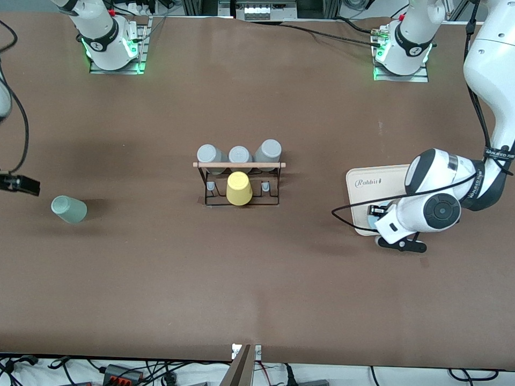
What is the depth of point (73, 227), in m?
1.08
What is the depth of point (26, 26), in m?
1.33
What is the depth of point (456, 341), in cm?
97.6
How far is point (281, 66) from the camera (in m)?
1.27
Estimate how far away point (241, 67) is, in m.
1.26
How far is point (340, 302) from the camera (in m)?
1.01
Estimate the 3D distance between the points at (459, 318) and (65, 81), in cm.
149.6
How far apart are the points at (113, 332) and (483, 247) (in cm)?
111.7
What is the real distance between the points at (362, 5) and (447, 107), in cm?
137.2
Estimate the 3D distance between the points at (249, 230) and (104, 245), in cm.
44.3
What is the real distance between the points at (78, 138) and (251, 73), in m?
0.64
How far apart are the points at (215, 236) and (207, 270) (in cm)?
10.5
